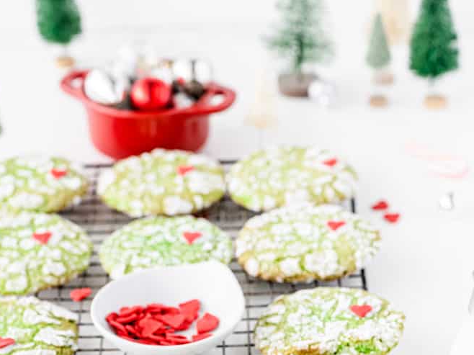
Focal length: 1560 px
The white ceramic bowl @ [171, 294] lies at roughly 0.975 m from the camera.
